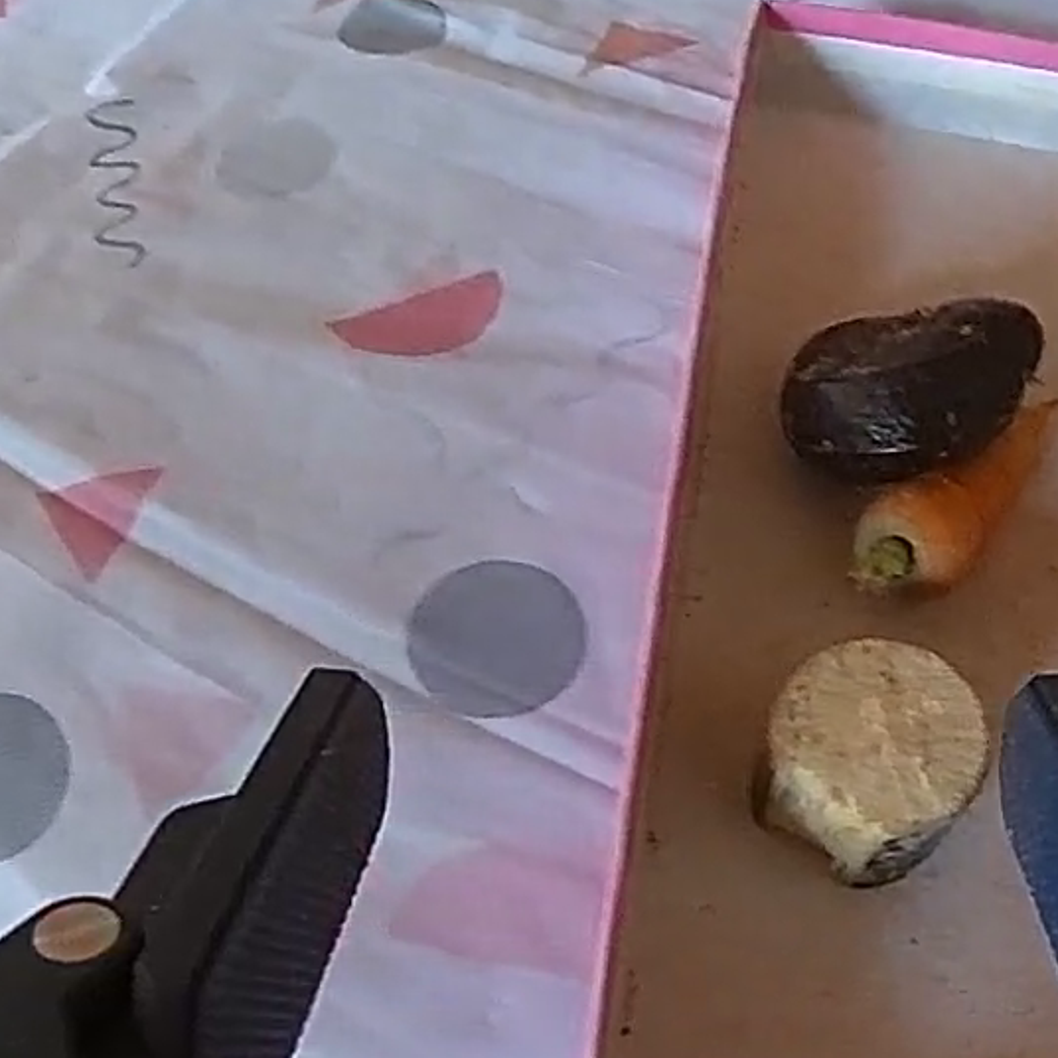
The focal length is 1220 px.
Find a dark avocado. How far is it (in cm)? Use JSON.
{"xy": [879, 397], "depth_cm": 20.5}
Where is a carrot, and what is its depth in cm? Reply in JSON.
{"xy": [922, 531], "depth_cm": 20.0}
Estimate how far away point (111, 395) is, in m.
0.232
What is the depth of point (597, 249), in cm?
27.5
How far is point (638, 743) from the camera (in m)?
0.161
